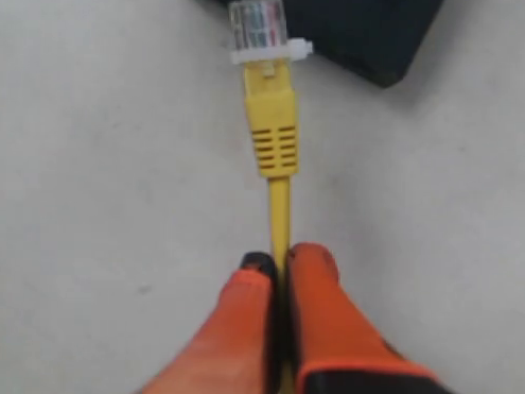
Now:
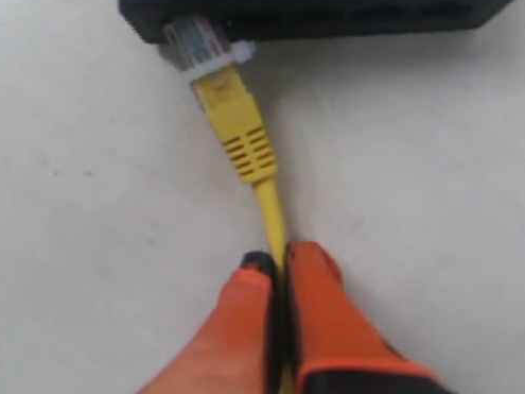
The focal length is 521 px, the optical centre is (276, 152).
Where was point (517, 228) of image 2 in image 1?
[442, 203]
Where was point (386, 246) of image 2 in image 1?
[347, 205]
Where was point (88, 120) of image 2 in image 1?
[143, 89]
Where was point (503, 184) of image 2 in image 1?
[436, 170]
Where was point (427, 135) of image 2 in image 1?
[387, 129]
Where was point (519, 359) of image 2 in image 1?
[430, 295]
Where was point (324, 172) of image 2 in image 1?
[309, 147]
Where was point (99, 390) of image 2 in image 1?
[131, 282]
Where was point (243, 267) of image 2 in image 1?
on the gripper
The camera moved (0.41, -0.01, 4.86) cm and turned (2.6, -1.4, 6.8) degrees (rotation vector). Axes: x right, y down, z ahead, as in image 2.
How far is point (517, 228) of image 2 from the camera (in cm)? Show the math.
Match in image 1: (442, 203)
Lens distortion: small
With the camera's turn undone = (442, 203) rotated by (-2.6, 1.4, -6.8) degrees = (463, 206)
Parallax in x = 463 − 517 = -54 px
Pixels from centre = 463 − 276 = 187 px
Depth = (focal length × move right − pixels from centre × move ahead) / parallax = (521 × 0.41 − 187 × 4.86) / (-54) = (213.61 − 908.82) / (-54) = -695.21 / (-54) = 12.9 cm
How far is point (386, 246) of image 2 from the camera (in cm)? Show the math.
Match in image 1: (347, 205)
Lens distortion: small
With the camera's turn undone = (347, 205) rotated by (-2.6, 1.4, -6.8) degrees = (368, 220)
Parallax in y = 220 − 246 = -26 px
Pixels from centre = 220 − 152 = 68 px
Depth = (focal length × move down − pixels from centre × move ahead) / parallax = (521 × (-0.01) − 68 × 4.86) / (-26) = (-5.21 − 330.48) / (-26) = -335.69 / (-26) = 12.9 cm
